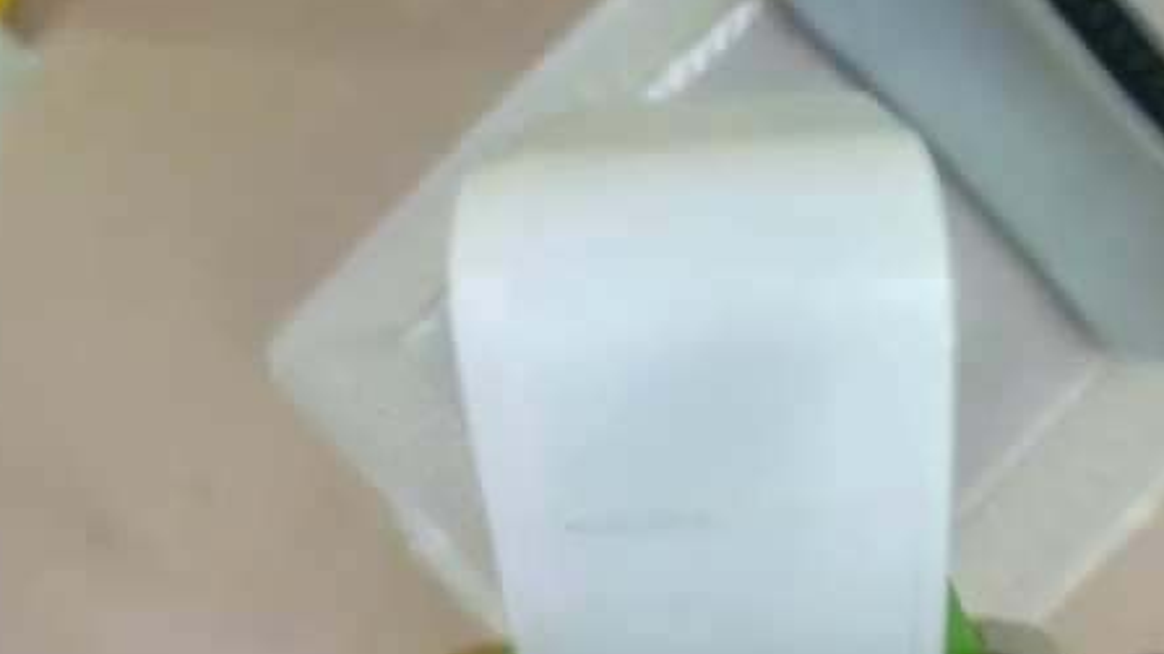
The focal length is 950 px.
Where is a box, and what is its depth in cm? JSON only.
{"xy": [709, 436], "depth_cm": 8.7}
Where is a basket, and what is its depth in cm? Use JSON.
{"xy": [371, 410], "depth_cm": 26.9}
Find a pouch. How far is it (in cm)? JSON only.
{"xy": [983, 123], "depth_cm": 28.2}
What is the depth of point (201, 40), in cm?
33.2
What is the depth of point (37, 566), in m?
0.334
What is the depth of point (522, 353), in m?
0.085
